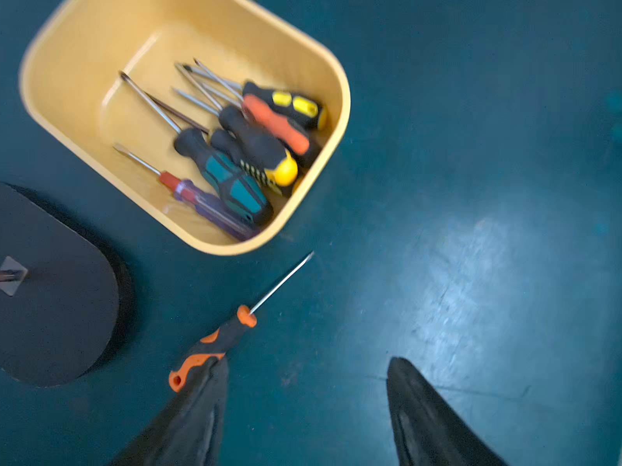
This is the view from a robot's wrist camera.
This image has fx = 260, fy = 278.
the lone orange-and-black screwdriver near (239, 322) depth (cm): 21.7
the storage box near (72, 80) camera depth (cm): 22.7
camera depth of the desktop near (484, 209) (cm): 23.6
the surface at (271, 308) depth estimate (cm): 23.2
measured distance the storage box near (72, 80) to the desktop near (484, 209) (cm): 38.5
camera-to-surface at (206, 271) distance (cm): 23.8
